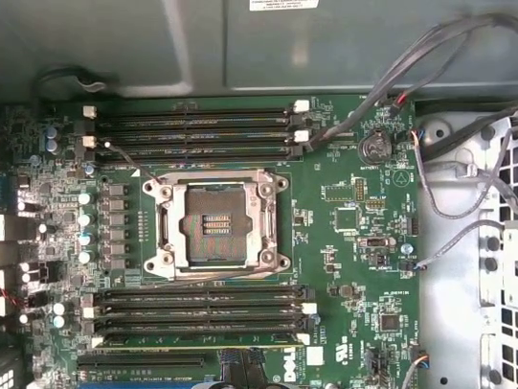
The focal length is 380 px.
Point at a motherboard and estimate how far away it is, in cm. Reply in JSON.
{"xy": [192, 235], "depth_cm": 26.6}
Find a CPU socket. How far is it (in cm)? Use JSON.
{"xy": [215, 216], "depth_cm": 26.6}
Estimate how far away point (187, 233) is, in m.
0.266
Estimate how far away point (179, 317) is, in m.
0.266
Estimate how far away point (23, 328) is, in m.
0.272
